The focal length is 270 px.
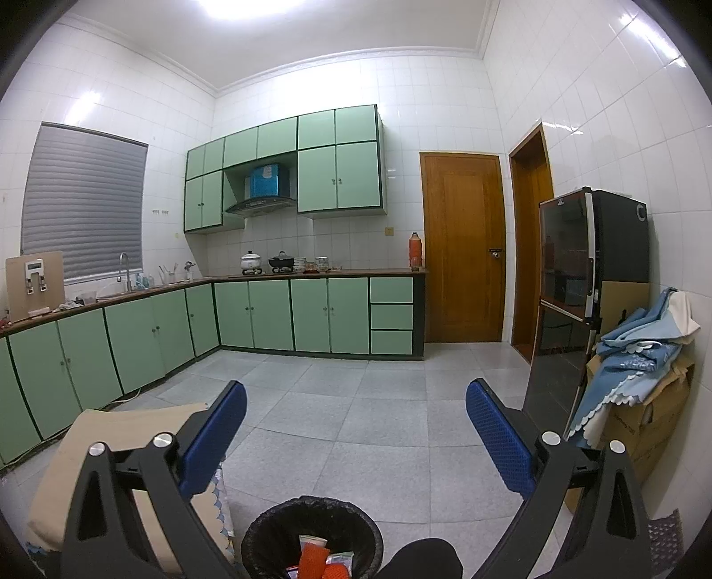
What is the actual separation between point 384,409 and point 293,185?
245.9 centimetres

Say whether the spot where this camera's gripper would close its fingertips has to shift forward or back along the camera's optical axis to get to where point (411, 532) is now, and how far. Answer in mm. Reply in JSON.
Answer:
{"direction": "forward", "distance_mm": 583}

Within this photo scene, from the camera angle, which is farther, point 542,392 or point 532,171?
point 532,171

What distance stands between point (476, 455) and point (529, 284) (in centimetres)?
199.3

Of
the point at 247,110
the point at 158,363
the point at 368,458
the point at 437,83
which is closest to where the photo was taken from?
the point at 368,458

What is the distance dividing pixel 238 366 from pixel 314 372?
751mm

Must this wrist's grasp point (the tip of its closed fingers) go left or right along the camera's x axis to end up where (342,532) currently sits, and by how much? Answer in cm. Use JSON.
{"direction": "left", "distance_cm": 4.0}

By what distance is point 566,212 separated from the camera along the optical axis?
84.0 centimetres

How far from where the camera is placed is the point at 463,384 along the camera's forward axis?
186.5 cm

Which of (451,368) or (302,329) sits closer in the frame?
(451,368)

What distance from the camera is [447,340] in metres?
2.795

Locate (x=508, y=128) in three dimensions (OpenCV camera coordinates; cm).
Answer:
(159.1, -182.2, 209.4)

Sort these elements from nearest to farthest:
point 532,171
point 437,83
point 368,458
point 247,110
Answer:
point 368,458, point 532,171, point 437,83, point 247,110

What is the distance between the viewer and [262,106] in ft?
8.874

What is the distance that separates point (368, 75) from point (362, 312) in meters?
2.784

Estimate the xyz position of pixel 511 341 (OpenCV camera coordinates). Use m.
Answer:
(1.640, 0.394, 2.539)

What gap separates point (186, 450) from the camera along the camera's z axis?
0.069 metres

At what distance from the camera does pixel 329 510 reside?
1.921 ft

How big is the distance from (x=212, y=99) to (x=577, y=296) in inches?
181.18

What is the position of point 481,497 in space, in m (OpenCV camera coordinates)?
(0.513, 0.789, 0.826)

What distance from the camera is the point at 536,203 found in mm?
2132

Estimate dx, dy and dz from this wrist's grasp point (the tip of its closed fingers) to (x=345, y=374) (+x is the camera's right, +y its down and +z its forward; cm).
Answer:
(-9.0, 53.1, 202.2)

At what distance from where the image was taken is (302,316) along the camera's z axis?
2472 millimetres

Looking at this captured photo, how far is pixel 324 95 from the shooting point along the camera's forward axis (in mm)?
2550

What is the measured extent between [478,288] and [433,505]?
226.9cm

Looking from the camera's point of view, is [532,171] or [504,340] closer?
[532,171]

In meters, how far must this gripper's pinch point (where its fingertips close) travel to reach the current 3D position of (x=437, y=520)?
1.040
